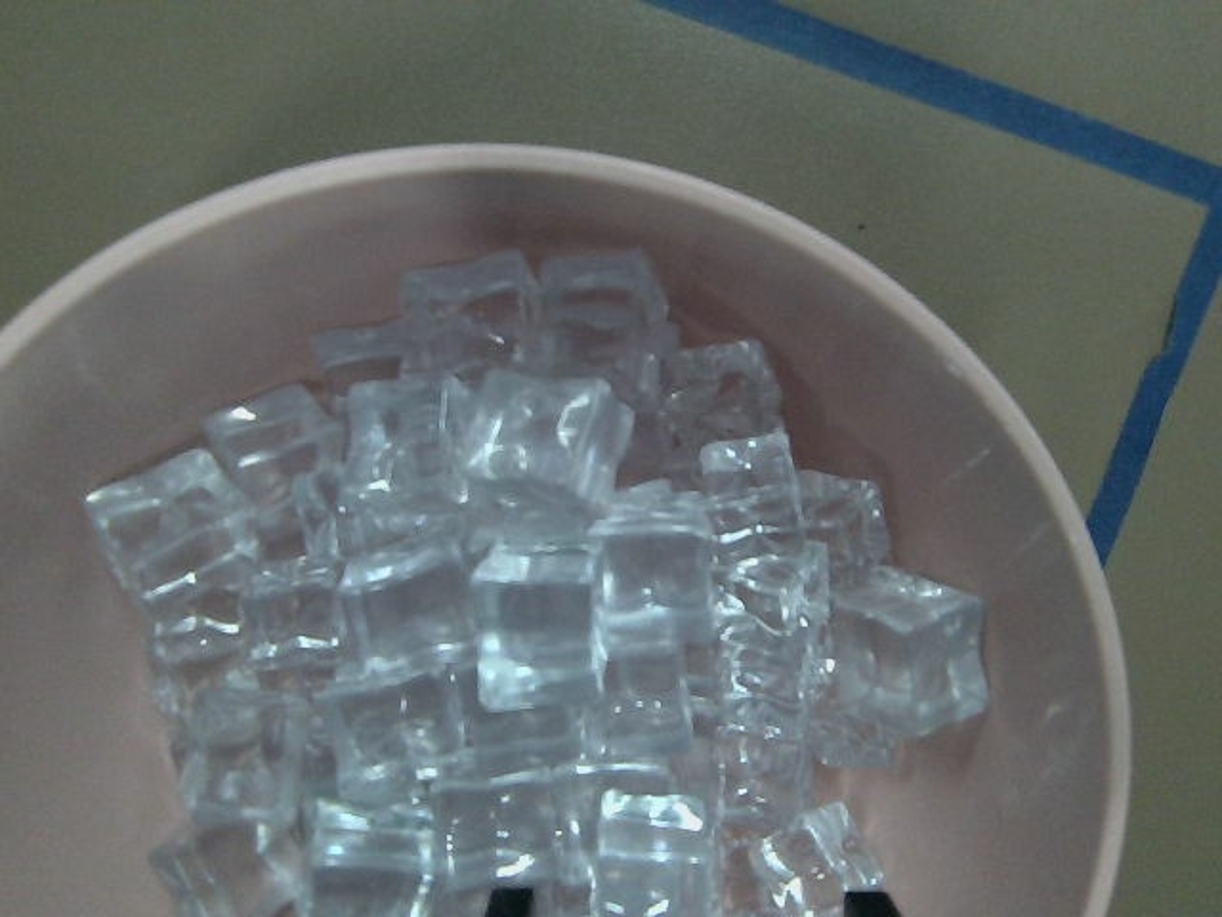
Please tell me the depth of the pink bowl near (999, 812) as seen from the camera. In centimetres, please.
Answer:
From the viewpoint of this photo, the pink bowl near (999, 812) is 16 centimetres away.
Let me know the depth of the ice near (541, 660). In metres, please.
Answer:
In this image, the depth of the ice near (541, 660) is roughly 0.16 metres.
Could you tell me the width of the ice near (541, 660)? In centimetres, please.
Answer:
Width-wise, the ice near (541, 660) comes in at 2 centimetres.
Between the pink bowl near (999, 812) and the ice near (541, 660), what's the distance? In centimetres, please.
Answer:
The actual distance between the pink bowl near (999, 812) and the ice near (541, 660) is close to 9 centimetres.
